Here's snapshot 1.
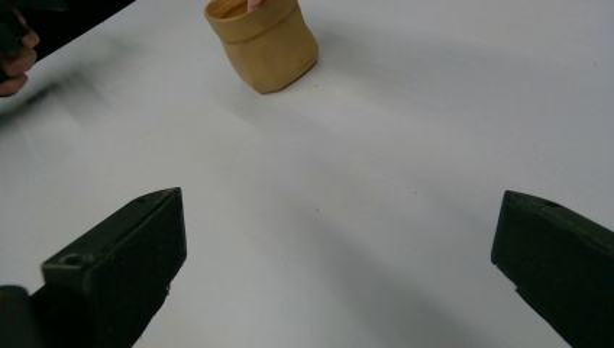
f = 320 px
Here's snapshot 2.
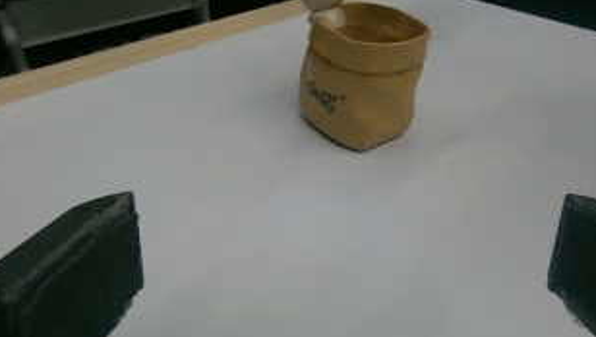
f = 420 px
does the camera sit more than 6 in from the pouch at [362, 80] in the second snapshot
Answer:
yes
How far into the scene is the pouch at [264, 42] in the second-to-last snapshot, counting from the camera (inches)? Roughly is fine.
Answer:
roughly 10 in
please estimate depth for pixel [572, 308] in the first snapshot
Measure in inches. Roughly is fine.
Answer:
roughly 3 in
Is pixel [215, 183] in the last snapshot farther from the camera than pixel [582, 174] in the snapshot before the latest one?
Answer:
yes
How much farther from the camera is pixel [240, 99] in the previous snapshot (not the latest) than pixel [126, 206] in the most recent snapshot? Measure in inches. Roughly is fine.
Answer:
9 in
